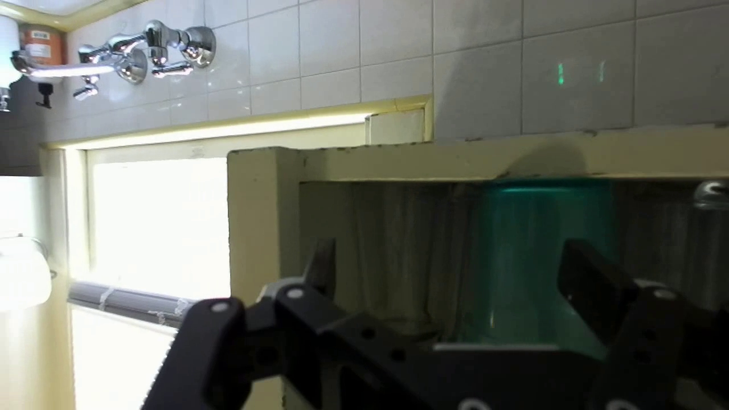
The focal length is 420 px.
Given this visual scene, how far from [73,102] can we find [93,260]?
405 mm

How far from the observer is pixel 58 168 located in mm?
1071

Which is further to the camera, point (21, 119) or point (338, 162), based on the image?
point (21, 119)

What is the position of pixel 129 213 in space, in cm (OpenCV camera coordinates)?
(-57.0, 1.7, 100.2)

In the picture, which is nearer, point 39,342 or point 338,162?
point 338,162

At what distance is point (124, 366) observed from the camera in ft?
3.224

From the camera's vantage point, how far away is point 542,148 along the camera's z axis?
7.87 inches

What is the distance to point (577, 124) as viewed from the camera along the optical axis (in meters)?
0.455

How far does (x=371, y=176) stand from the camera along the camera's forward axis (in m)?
0.249

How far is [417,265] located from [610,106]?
27.0cm

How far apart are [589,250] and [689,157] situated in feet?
0.239

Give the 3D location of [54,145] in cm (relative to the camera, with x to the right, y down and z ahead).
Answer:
(-79.6, -15.5, 106.3)

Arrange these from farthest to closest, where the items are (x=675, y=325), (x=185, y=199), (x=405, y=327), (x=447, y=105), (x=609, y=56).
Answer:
(x=185, y=199) > (x=447, y=105) > (x=609, y=56) > (x=405, y=327) > (x=675, y=325)

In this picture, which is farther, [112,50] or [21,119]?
[21,119]

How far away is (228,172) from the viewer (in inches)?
10.85

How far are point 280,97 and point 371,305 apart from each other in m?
0.425

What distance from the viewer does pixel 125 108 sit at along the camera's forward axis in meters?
0.904

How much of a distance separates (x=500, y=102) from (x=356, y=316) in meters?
0.453

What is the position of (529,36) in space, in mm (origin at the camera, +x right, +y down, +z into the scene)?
(182, -192, 470)

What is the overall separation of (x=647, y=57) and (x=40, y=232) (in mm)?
1323

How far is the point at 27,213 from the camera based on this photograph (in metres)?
1.061

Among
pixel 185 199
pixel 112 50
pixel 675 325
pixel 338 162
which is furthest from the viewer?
pixel 185 199

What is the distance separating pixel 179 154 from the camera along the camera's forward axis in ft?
2.922
